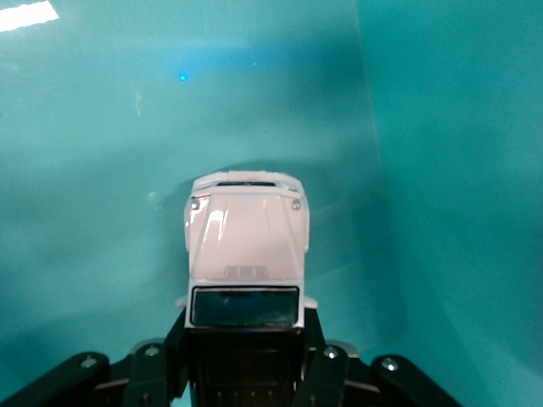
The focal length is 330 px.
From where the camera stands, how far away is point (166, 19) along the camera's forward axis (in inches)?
4.99

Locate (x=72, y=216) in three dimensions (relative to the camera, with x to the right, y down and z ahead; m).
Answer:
(-0.091, 0.005, 0.148)

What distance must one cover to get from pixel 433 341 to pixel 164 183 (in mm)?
168

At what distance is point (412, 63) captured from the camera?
119 mm

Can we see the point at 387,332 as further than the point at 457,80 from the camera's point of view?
Yes

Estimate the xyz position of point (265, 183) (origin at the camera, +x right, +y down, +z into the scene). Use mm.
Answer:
(-3, -9, 134)

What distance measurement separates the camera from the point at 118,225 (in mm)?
154

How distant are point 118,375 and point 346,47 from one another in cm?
15.7

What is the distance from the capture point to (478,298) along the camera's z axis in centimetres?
13.3

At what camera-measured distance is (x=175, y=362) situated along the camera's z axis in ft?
0.39

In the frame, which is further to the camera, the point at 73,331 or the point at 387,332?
the point at 387,332

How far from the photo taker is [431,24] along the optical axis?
10.5cm

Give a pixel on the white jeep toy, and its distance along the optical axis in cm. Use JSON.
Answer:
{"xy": [246, 247], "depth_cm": 13.0}

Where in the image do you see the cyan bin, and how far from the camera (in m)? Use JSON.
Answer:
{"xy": [441, 170], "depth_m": 0.125}

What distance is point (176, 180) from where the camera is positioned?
0.497ft

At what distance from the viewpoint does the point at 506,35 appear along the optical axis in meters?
0.08

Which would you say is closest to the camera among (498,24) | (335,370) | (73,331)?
(498,24)

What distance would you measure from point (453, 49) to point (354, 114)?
59 mm

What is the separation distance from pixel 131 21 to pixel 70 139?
0.175 ft
